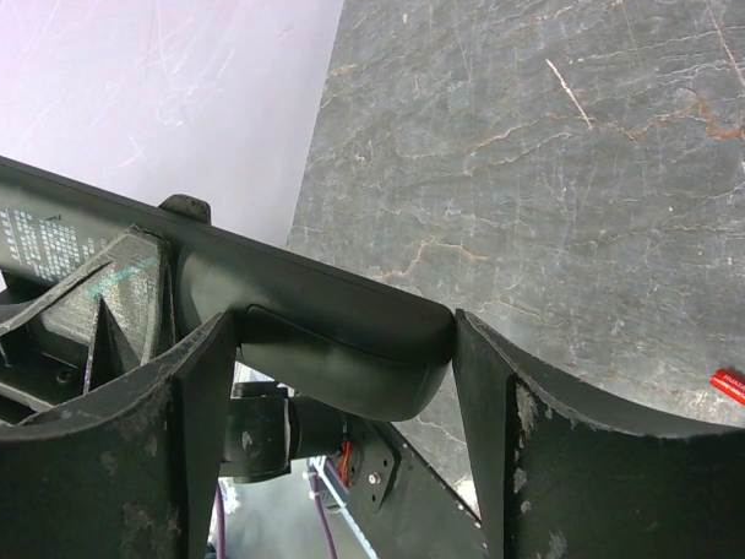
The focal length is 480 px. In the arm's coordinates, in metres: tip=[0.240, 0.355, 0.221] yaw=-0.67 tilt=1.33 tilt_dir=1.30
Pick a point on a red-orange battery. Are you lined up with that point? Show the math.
Red-orange battery: at (724, 380)
Spot straight below the gripper: (343, 324)
Error right in the picture ~ 0.027 m
Error up in the picture ~ -0.021 m
Picture right, in the arm's axes = (cos(yaw), sin(yaw)) = (cos(-0.67), sin(-0.67)) = (0.784, -0.621)
Picture up, in the arm's axes = (-sin(yaw), cos(yaw)) = (0.621, 0.784)
Move = error right * picture right + error up * picture up = 0.027 * (0.784, -0.621) + (-0.021) * (0.621, 0.784) = (0.008, -0.033) m
Target = tip + move = (0.240, 0.355) + (0.008, -0.033) = (0.248, 0.322) m
Distance to move = sqrt(0.008**2 + (-0.033)**2) = 0.034 m
Lined up (within 0.02 m)? 0.034 >= 0.02, so no
